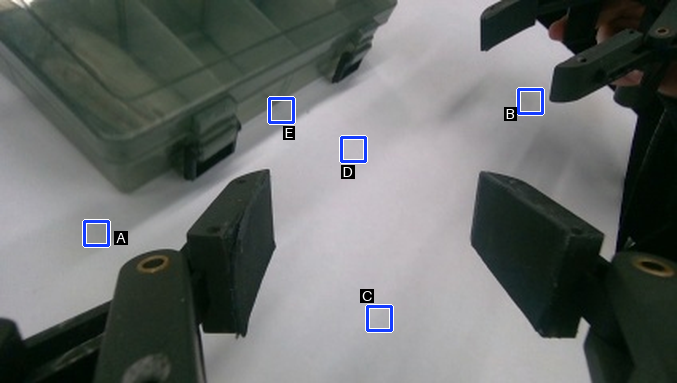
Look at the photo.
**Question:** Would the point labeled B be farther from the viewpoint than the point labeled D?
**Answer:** yes

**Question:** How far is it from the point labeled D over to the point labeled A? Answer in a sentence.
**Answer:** The segment joining the point labeled D and the point labeled A has a length of 13.9 cm.

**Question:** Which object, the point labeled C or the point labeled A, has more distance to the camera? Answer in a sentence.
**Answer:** Of the point labeled C and the point labeled A, the more distant from the viewpoint is the point labeled C.

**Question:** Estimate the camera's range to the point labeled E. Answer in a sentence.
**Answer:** From the viewpoint of this photo, the point labeled E is 20.5 cm away.

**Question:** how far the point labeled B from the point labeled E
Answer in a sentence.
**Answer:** A string stretched from the point labeled B to the point labeled E would measure 26.4 cm.

